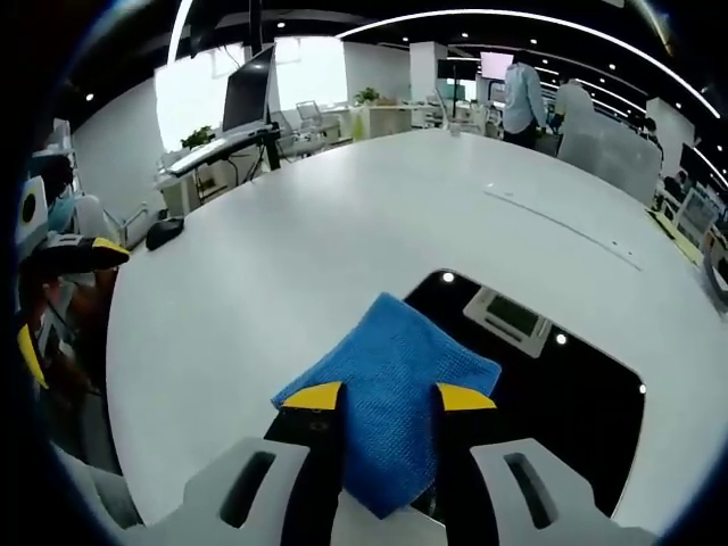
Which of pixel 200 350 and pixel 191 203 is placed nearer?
pixel 200 350

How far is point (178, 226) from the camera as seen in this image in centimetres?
32.8

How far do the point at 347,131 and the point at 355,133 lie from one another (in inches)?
20.84

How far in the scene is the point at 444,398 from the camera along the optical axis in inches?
3.66

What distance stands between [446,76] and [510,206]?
13.021 feet

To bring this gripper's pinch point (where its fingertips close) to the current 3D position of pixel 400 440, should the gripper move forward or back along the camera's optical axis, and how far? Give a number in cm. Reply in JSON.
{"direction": "back", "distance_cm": 3.4}

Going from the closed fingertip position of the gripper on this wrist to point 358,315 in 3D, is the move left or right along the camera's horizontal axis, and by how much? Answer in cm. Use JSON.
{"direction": "left", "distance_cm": 2.6}

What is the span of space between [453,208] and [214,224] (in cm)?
38.1

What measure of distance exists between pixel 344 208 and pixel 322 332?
0.199 meters

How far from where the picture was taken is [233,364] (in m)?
0.151

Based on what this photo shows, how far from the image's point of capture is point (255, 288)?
0.212 m

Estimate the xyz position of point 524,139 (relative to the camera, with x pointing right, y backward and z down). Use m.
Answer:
(1.314, -1.584, -1.239)

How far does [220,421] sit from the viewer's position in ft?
0.382

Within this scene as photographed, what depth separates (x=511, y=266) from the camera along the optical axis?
0.698 feet

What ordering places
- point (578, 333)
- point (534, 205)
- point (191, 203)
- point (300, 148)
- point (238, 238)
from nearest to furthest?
point (578, 333) < point (238, 238) < point (534, 205) < point (191, 203) < point (300, 148)

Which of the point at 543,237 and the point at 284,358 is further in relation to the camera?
the point at 543,237

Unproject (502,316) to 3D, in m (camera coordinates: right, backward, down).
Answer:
(0.095, -0.165, 0.030)

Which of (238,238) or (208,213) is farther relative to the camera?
(208,213)

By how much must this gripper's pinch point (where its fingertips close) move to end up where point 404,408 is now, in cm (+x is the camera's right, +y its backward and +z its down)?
(0.2, 2.3, 0.9)

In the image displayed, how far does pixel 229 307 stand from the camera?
0.194 meters

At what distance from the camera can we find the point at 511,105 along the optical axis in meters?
1.438

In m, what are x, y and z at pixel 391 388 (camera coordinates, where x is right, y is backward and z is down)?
(0.007, -0.111, 0.055)

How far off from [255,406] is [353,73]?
19.707 feet

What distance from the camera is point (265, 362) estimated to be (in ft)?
0.504

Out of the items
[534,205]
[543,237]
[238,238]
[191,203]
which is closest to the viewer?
[543,237]

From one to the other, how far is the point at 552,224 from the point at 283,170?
56.8 centimetres

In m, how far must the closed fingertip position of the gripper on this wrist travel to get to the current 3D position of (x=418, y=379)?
0.017
